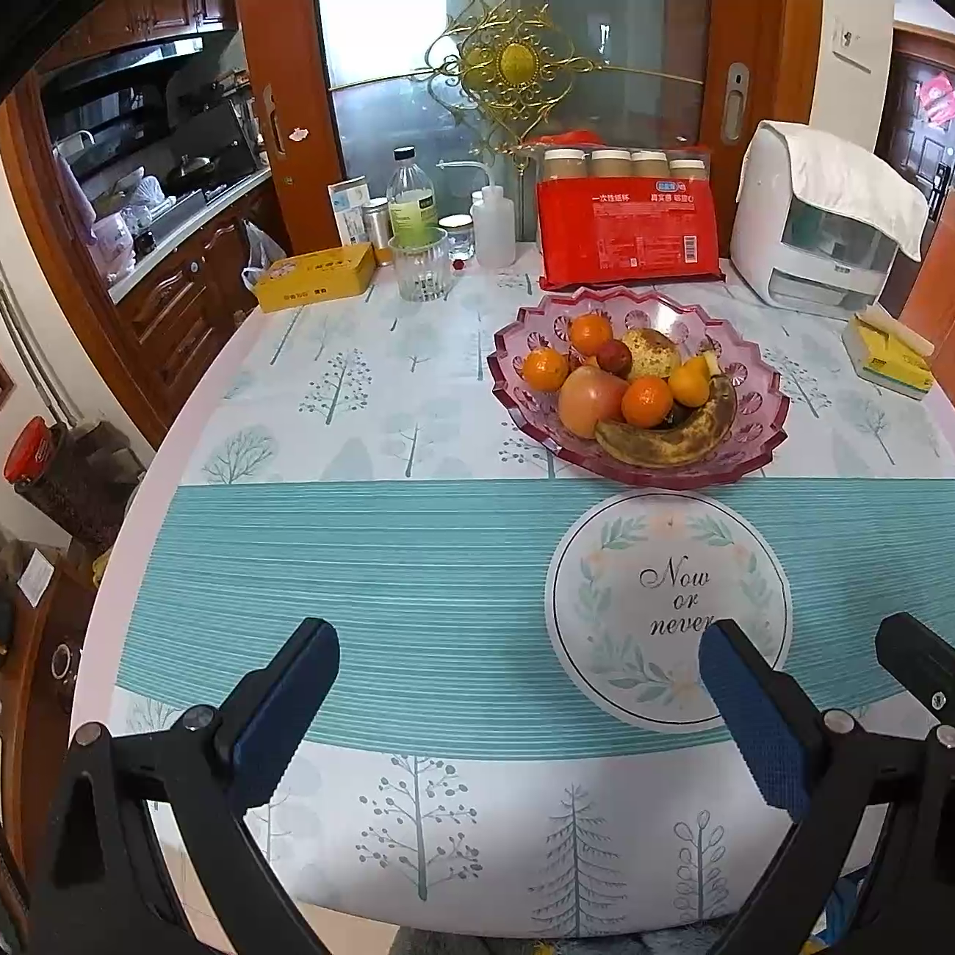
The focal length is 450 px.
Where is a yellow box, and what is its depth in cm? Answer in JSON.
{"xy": [315, 275], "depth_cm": 57.0}
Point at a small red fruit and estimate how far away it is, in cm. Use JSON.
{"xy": [615, 357], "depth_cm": 39.5}
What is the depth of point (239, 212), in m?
1.337
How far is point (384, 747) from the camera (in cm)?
26.7
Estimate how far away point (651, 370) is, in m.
0.403
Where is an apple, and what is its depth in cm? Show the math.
Position in the image: (590, 400)
Edges: (574, 434), (606, 371)
Apparent size = sqrt((606 - 574)^2 + (434 - 371)^2) = 71 px
Real size ≈ 6.2 cm
Depth = focal length * real size / apparent size = 450 * 6.2 / 71 = 39.3 cm
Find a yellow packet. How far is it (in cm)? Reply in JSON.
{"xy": [888, 352], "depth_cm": 44.3}
